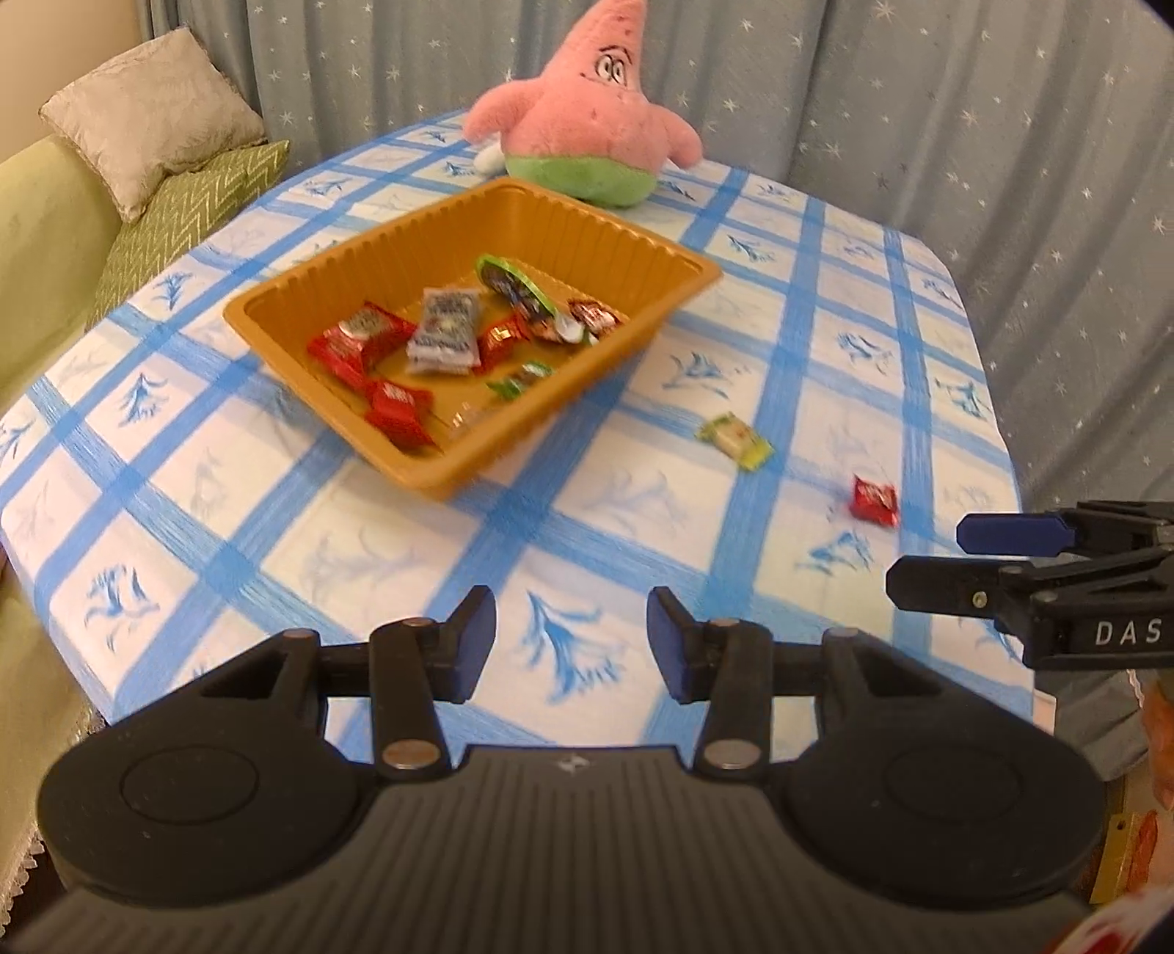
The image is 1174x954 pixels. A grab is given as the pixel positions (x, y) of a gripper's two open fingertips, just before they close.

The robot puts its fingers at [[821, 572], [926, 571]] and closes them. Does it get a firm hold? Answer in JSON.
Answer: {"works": false, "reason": "misses"}

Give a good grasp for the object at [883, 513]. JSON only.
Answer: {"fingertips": [[815, 491], [917, 525]]}

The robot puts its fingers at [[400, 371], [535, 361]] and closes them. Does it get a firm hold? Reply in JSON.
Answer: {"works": true}

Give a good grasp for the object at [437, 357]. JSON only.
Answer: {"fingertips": [[411, 335], [535, 341]]}

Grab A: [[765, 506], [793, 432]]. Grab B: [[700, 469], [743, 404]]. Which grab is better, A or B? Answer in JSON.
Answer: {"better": "B", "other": "misses"}

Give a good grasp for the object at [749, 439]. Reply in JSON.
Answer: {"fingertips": [[718, 462], [749, 421]]}

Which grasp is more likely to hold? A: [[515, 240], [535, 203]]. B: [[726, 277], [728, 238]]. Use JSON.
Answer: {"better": "A", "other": "misses"}

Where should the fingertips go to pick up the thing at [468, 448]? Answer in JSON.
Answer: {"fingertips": [[310, 496], [371, 402]]}

